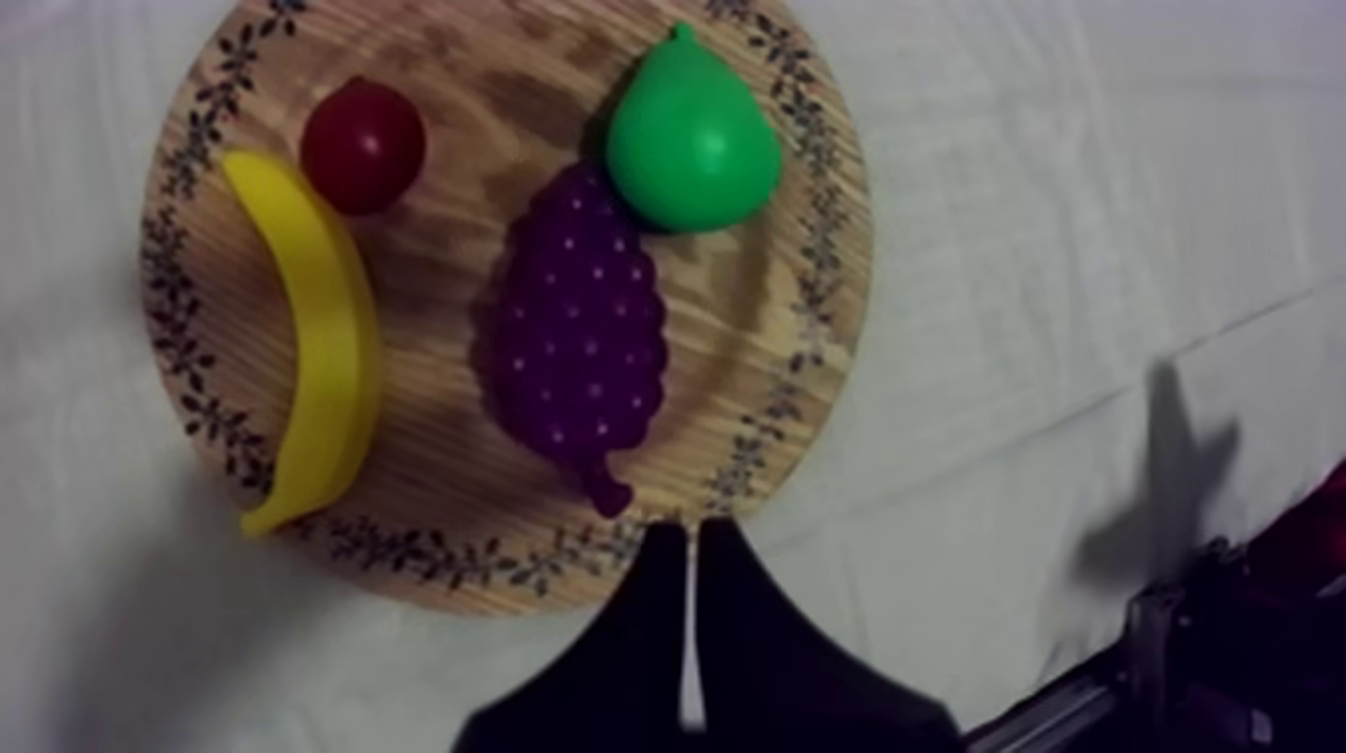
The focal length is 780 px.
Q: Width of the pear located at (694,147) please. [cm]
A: 7.0 cm
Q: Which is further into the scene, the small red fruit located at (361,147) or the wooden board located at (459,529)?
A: the wooden board
